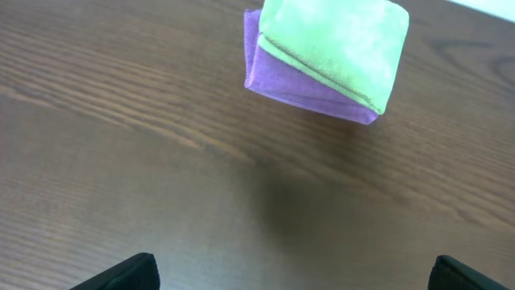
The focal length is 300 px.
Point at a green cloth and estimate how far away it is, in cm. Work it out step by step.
Location: (336, 37)
Edges: (260, 25), (399, 61)
Size in the image = √((399 − 260)² + (61 − 25)²) = 144 px
Physical size ≈ 15.1 cm
Depth = focal length × physical size ÷ size in the image = 300 × 15.1 ÷ 144 = 31.5 cm
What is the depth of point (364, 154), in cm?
35.0
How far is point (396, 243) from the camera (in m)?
0.323
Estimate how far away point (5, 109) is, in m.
0.297
